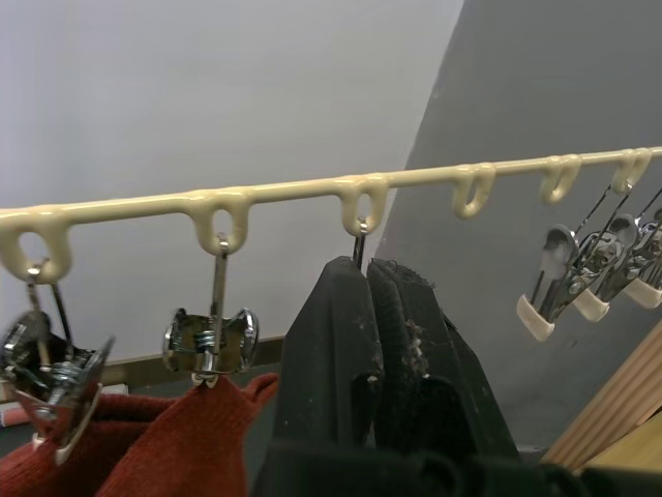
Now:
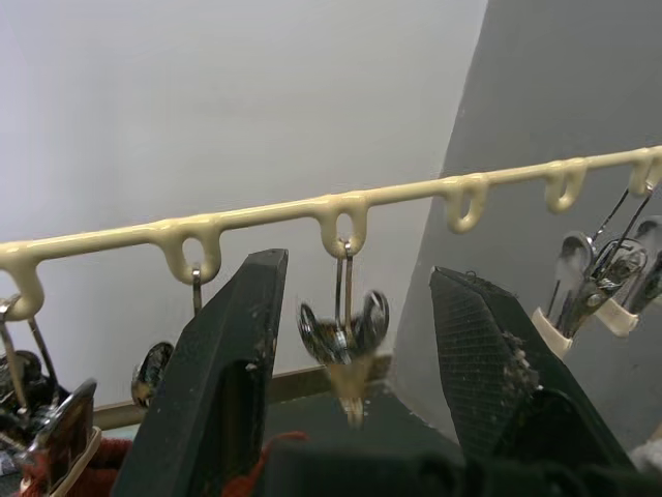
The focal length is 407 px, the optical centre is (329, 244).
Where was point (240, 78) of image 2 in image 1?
[215, 40]
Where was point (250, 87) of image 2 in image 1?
[226, 50]
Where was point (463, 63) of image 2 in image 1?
[441, 45]
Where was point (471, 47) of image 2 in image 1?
[449, 29]
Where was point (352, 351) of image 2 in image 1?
moved
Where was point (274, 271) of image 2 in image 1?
on the gripper
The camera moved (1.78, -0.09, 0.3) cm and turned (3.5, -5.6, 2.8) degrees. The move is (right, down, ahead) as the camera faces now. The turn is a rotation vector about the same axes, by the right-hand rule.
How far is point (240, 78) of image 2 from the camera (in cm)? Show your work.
Same point in image 1: (215, 40)
Lens distortion: small
Corrected for the turn = (215, 40) rotated by (-3.5, 5.6, -2.8) degrees = (251, 79)
Disparity in x = 251 − 240 = 11 px
Pixels from centre = 251 − 329 = -78 px
Depth = (focal length × move right − pixels from centre × move ahead) / disparity = (407 × 1.78 − (-78) × 0.3) / 11 = (724.46 − (-23.4)) / 11 = 747.86 / 11 = 68.0 cm
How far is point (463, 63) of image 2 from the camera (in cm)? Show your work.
Same point in image 1: (441, 45)
Lens distortion: small
Corrected for the turn = (441, 45) rotated by (-3.5, 5.6, -2.8) degrees = (472, 63)
Disparity in x = 472 − 463 = 9 px, too small to triangulate
Depth ≈ 83.4 cm
